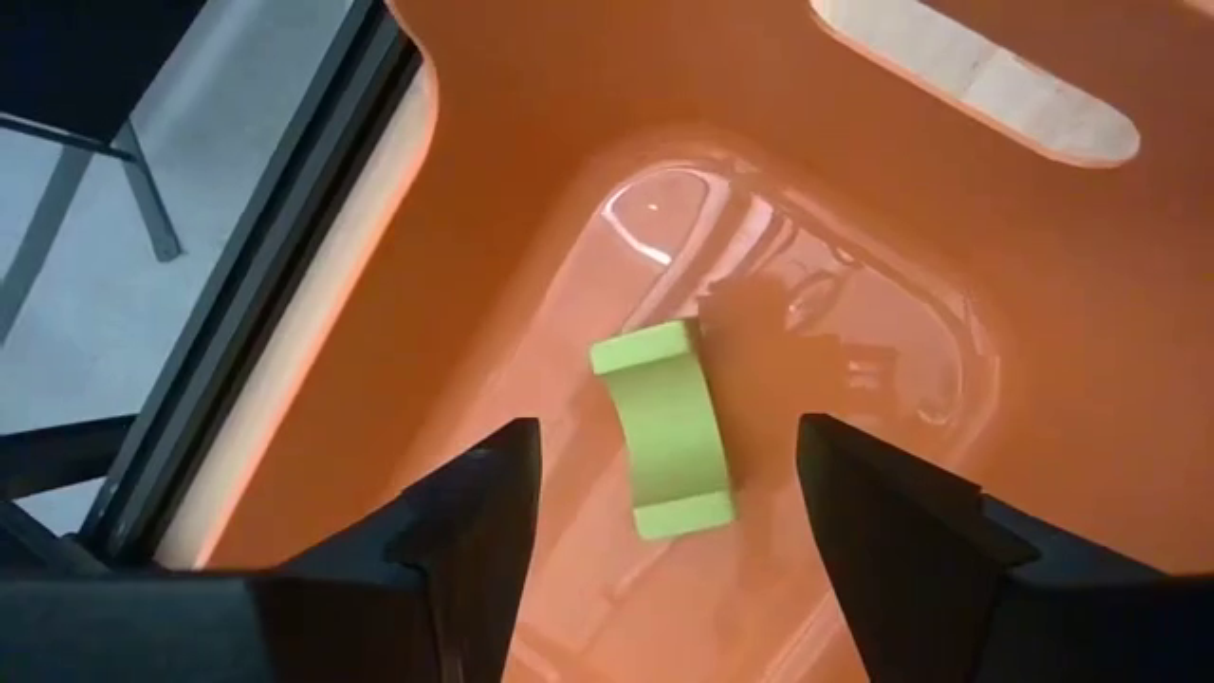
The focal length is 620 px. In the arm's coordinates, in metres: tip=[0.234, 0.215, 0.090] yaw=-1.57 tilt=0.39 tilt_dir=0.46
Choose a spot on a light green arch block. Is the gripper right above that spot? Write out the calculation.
Light green arch block: pixel (664, 427)
Where the gripper would land: (692, 412)
Gap right in the picture ≈ -0.009 m
Gap up in the picture ≈ -0.005 m
Picture right, in the arm's axes = (cos(yaw), sin(yaw)) = (cos(-1.57), sin(-1.57)) = (0.001, -1.000)
Picture up, in the arm's axes = (-sin(yaw), cos(yaw)) = (1.000, 0.001)
Move = gap right × picture right + gap up × picture up = -0.009 × (0.001, -1.000) + (-0.005) × (1.000, 0.001) = (-0.005, 0.009) m
New position = tip + move = (0.234, 0.215) + (-0.005, 0.009) = (0.229, 0.224) m
Distance to move = √((-0.005)² + 0.009²) = 0.010 m
Lined up (within 0.02 m)? 0.010 < 0.02, so yes
